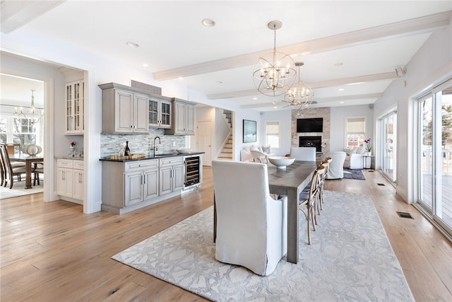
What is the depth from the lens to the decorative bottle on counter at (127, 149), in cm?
418.4
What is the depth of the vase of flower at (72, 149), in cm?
454.3
